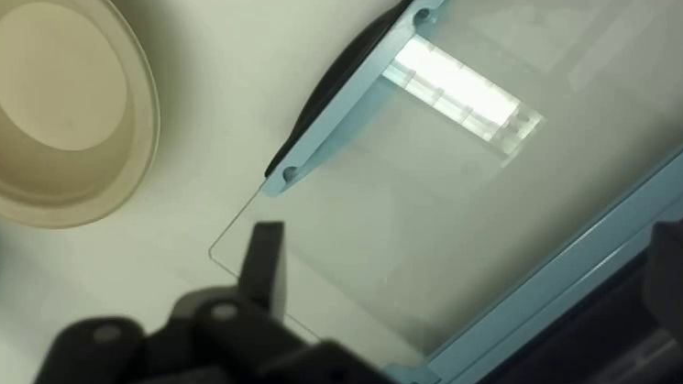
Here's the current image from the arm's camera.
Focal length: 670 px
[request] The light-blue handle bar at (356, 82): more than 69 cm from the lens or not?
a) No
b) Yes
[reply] a)
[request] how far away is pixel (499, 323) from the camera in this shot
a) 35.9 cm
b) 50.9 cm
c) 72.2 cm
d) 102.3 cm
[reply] a)
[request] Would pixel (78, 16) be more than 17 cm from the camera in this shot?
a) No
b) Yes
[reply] b)
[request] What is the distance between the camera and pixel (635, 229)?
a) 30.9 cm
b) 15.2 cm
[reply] a)
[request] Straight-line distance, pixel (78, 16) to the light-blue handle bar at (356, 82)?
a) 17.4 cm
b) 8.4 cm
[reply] a)
